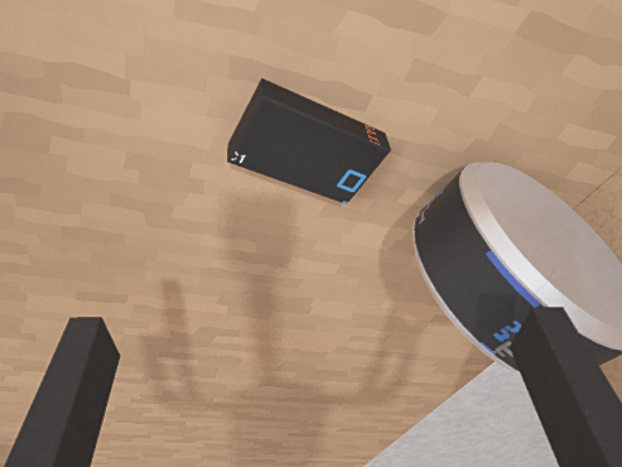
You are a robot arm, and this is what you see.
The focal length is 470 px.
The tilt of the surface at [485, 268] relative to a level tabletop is 64 degrees.
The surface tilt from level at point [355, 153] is 0 degrees.
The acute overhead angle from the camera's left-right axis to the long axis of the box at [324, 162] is 30 degrees.
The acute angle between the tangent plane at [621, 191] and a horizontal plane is 90 degrees.
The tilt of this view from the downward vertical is 48 degrees.
